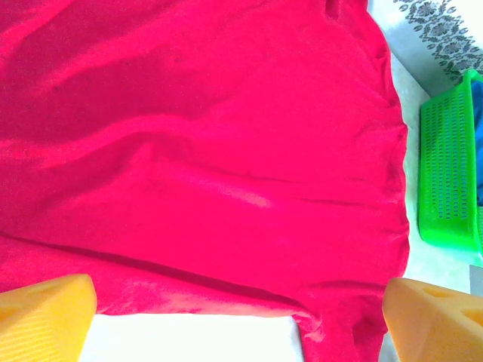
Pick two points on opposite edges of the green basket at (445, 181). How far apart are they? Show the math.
Physical size ≈ 10.1 cm
Edges: (419, 161), (475, 161)
Size in the image = 475 - 419 = 56 px
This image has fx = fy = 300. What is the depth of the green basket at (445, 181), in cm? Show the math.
Distance = focal length × physical size / size in the image = 300 × 10.1 / 56 = 54.1 cm
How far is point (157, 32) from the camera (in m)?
0.277
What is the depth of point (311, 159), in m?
0.383
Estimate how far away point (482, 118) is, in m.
0.559
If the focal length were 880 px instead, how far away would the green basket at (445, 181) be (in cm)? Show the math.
Distance = focal length × physical size / size in the image = 880 × 10.1 / 56 = 158.7 cm
